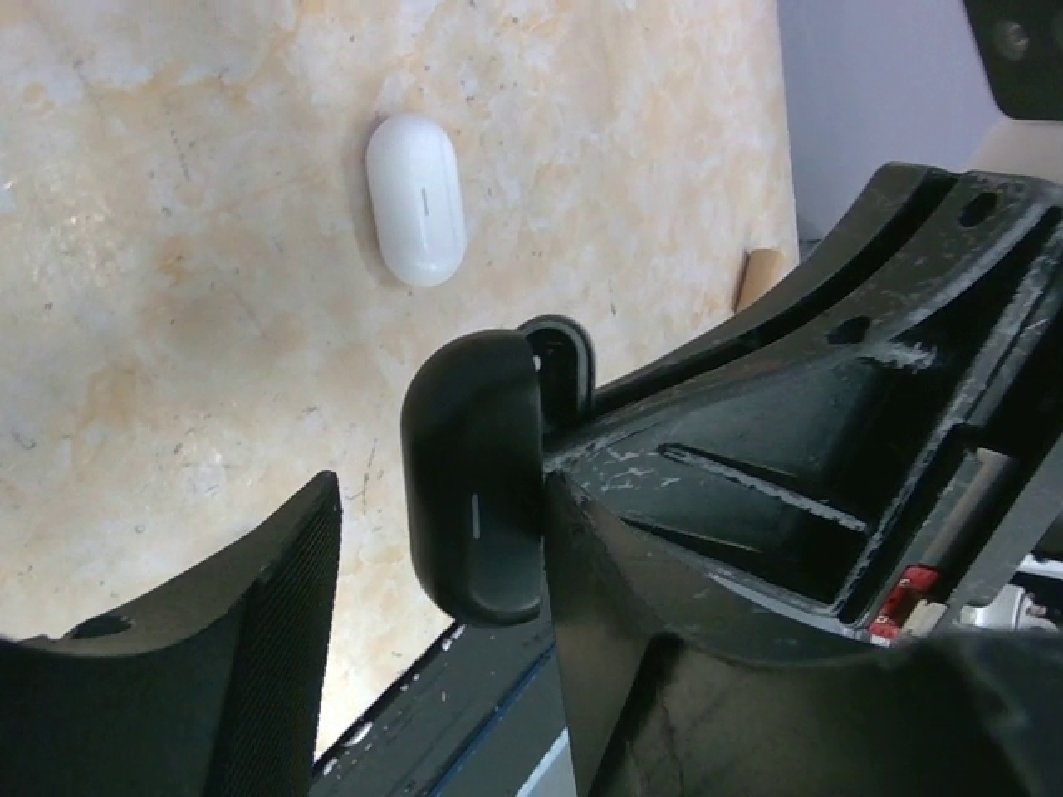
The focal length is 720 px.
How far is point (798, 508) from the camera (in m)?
0.171
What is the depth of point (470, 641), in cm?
35.9
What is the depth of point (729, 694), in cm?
5.5
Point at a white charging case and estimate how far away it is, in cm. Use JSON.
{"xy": [419, 196], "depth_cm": 27.6}
